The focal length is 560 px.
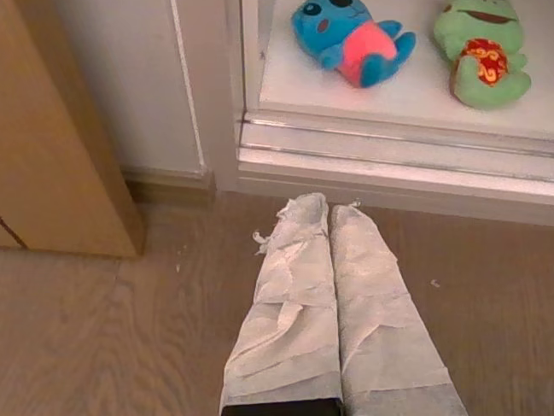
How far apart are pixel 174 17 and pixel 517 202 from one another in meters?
0.549

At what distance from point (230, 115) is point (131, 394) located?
14.95 inches

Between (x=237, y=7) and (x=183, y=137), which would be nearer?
(x=237, y=7)

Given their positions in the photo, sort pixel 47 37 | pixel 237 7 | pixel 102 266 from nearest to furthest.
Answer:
pixel 47 37
pixel 237 7
pixel 102 266

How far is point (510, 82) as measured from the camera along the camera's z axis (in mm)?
798

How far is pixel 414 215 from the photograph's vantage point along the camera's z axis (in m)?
0.848

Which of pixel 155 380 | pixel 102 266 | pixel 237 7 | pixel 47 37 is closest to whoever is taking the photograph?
pixel 47 37

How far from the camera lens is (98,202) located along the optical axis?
62.3 cm

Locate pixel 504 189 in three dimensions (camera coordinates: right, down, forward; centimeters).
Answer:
(32.2, -2.6, 79.1)

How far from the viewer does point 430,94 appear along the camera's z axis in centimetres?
84.9

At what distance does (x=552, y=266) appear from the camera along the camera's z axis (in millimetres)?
814

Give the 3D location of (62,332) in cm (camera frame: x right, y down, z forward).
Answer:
(-29.3, 17.0, 74.2)

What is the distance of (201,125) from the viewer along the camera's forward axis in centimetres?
70.2

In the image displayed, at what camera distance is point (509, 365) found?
74.1cm

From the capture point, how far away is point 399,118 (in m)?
0.832

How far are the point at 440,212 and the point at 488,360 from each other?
0.229 meters

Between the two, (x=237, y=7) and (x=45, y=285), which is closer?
(x=237, y=7)

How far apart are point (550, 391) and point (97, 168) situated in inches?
25.05

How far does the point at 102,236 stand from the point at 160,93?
20.5cm

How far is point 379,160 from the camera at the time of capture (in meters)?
0.809

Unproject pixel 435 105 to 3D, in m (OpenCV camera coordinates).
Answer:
(0.236, -0.152, 0.839)

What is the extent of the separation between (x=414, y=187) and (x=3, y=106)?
54.8 centimetres
